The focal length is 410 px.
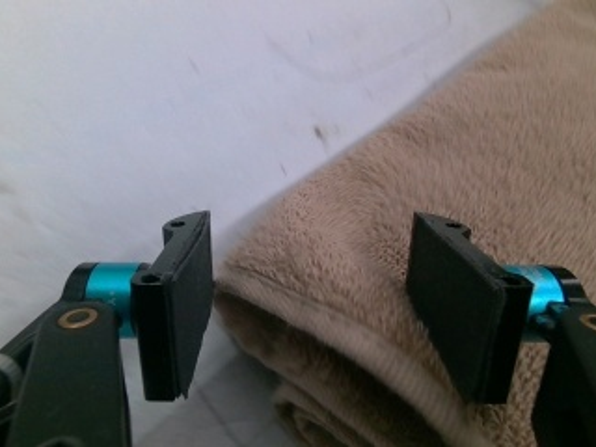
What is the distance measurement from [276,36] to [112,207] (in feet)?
0.38

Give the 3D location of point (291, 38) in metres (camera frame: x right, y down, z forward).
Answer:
(-0.003, -0.087, 0.190)

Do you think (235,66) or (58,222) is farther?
(235,66)

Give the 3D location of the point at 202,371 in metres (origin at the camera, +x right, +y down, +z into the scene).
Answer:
(-0.027, 0.041, 0.111)

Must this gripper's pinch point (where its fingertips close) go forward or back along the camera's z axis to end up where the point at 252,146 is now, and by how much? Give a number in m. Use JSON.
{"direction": "forward", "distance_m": 0.039}

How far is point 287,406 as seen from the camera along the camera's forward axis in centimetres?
10.2

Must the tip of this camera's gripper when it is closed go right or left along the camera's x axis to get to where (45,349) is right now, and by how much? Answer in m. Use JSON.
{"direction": "left", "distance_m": 0.038}

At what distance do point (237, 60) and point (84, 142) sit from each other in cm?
7.5

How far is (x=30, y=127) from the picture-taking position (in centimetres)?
12.2

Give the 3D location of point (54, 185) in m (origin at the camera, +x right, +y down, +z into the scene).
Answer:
(-0.074, -0.012, 0.117)

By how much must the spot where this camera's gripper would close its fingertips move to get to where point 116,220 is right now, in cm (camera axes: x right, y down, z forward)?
(-5.8, -0.8, 0.6)

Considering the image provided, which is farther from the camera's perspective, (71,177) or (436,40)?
(436,40)

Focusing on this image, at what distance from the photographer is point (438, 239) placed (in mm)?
91

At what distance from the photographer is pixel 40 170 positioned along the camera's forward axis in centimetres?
11.8

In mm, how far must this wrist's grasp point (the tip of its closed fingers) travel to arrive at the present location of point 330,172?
53

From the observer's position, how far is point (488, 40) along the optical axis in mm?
262

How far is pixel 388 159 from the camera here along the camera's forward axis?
0.17 meters

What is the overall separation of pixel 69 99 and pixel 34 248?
0.06m

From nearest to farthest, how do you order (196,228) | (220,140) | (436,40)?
(196,228) → (220,140) → (436,40)

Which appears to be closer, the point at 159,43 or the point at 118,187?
the point at 118,187

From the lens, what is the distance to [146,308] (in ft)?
0.22

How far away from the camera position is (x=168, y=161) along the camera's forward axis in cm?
13.6

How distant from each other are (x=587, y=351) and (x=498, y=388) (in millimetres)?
18

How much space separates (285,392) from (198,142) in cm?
9.0

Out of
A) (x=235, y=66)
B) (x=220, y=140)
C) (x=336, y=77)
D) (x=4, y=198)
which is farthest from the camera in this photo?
(x=336, y=77)

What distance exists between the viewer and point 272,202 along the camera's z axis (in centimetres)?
14.3

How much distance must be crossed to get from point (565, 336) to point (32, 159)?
0.455ft
